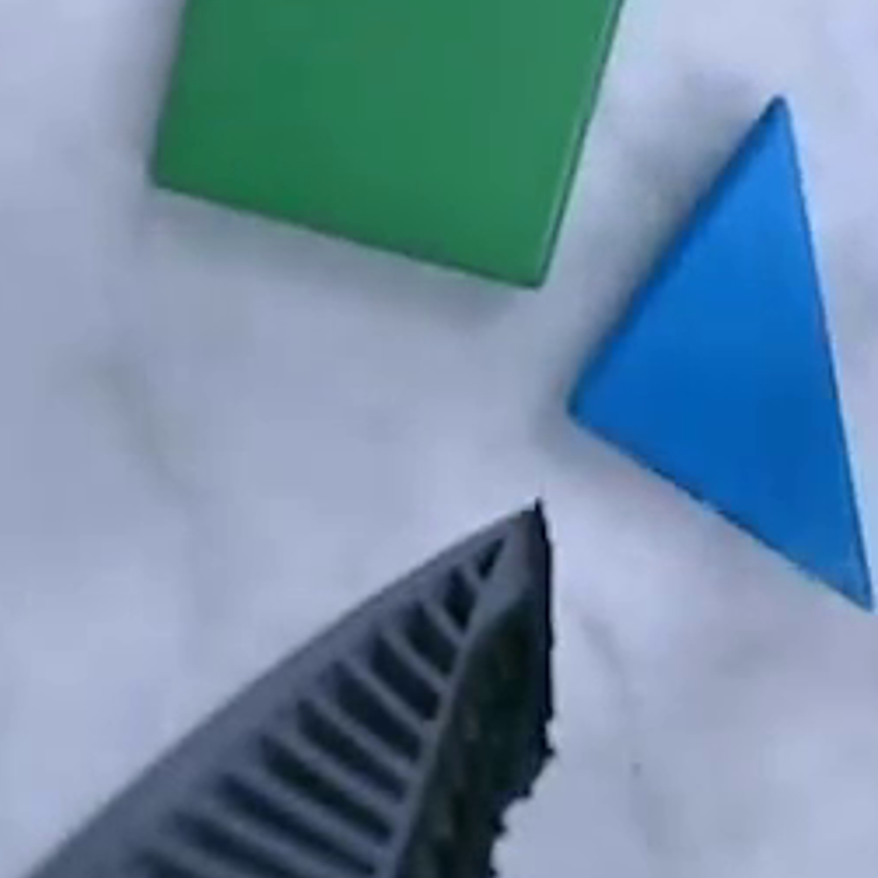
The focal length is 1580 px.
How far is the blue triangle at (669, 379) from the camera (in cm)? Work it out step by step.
Actual size ≈ 2.4 cm
Endpoints: (573, 396), (834, 351)
Size in pixels = √((834 − 573)² + (396 − 351)²) = 265 px
Distance from the camera = focal length × actual size ÷ size in pixels = 1580 × 2.4 ÷ 265 = 14.3 cm
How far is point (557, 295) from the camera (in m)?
0.15
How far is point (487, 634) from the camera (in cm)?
10.8
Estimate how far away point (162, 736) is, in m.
0.15
